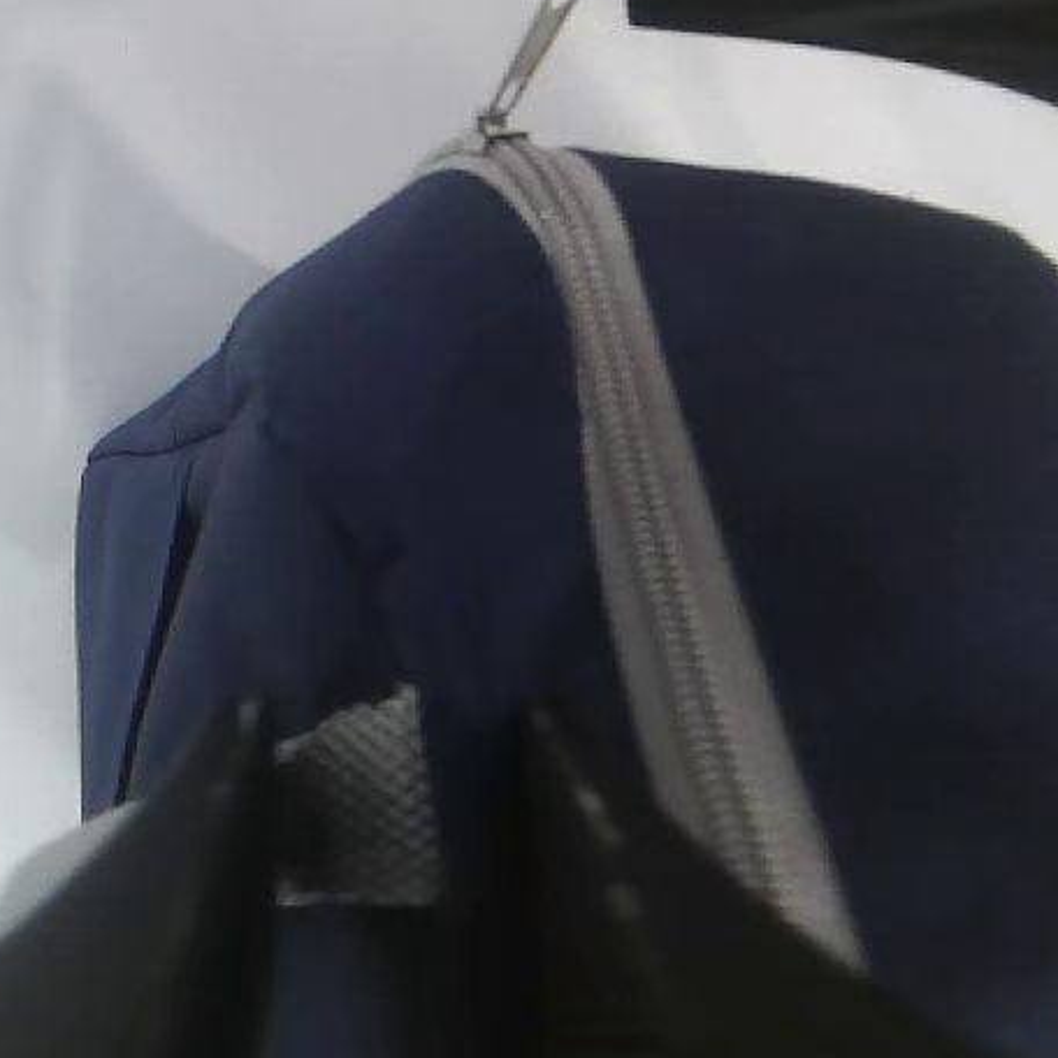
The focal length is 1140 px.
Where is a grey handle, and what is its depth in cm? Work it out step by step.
Pixel: (360, 824)
Edge pixels: (358, 704), (361, 906)
Size in the image = sqrt((361 - 358)^2 + (906 - 704)^2) = 202 px
Actual size: about 1.7 cm
Depth = focal length * actual size / size in the image = 1140 * 1.7 / 202 = 9.6 cm
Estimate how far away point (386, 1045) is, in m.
0.096
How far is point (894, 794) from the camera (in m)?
0.107
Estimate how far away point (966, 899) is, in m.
0.104
